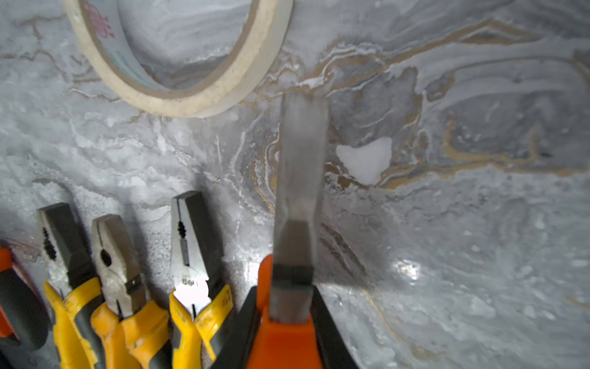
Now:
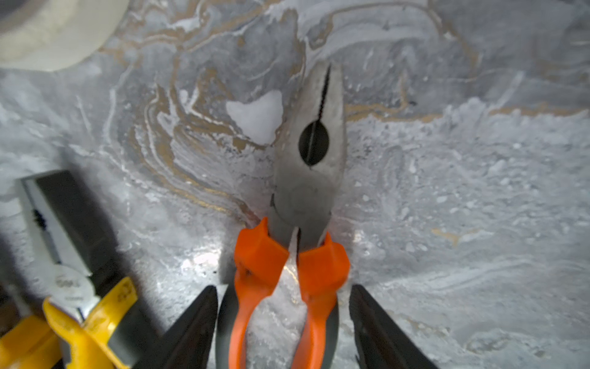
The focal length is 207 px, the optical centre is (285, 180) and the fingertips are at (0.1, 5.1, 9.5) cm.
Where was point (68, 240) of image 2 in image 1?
[198, 248]
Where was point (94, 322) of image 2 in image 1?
[205, 319]
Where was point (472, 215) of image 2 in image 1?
out of view
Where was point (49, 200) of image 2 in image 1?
[191, 215]
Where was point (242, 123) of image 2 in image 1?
[349, 164]
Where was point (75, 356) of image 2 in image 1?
[182, 344]
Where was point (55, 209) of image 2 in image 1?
[193, 222]
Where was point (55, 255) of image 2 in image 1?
[186, 258]
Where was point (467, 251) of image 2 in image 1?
out of view
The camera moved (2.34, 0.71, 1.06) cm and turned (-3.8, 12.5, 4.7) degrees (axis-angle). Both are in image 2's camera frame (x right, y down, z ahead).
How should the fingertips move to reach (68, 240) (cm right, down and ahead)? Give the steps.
In image 1: (198, 248)
Lens distortion: small
Without the rotation = (198, 248) rotated by (3.8, -12.5, -4.7) degrees = (148, 250)
Disparity in x = 148 - 68 = 80 px
Pixels from centre = 148 - 285 = -137 px
Depth = (focal length * move right - pixels from centre * move ahead) / disparity = (207 * 2.34 - (-137) * 1.06) / 80 = (484.38 - (-145.22)) / 80 = 629.6 / 80 = 7.9 cm
Right of the camera: about -8.3 cm
Down from the camera: about 2.1 cm
Offset = (right, down, depth) - fingertips = (-8.3, 2.1, 7.9) - (0.1, 5.1, 9.5) = (-8.4, -3.0, -1.6) cm
Between the fingers? no
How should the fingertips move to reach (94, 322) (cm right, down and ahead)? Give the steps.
In image 1: (205, 319)
Lens distortion: small
Without the rotation = (205, 319) rotated by (3.8, -12.5, -4.7) degrees = (165, 322)
Disparity in x = 165 - 94 = 71 px
Pixels from centre = 165 - 285 = -120 px
Depth = (focal length * move right - pixels from centre * move ahead) / disparity = (207 * 2.34 - (-120) * 1.06) / 71 = (484.38 - (-127.2)) / 71 = 611.58 / 71 = 8.6 cm
Right of the camera: about -8.0 cm
Down from the camera: about 5.5 cm
Offset = (right, down, depth) - fingertips = (-8.0, 5.5, 8.6) - (0.1, 5.1, 9.5) = (-8.1, 0.4, -0.9) cm
Between the fingers? no
